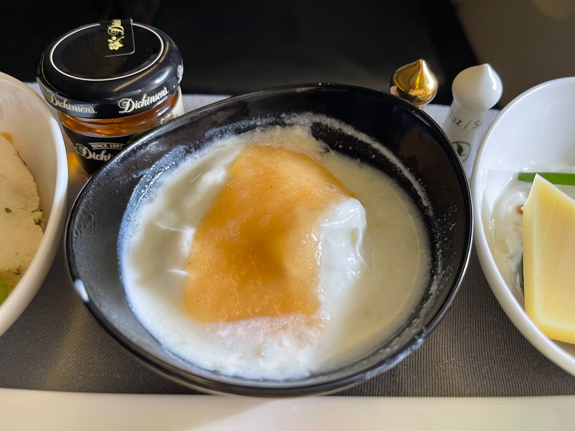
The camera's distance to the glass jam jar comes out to 184 mm.
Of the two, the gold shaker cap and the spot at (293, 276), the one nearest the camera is the spot at (293, 276).
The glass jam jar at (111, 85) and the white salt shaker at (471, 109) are 120 mm apart.
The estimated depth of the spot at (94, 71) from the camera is 189 mm.
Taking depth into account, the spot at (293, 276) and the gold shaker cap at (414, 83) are 84 mm apart.
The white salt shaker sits 206 mm from the camera.
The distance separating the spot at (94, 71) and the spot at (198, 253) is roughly 67 mm.
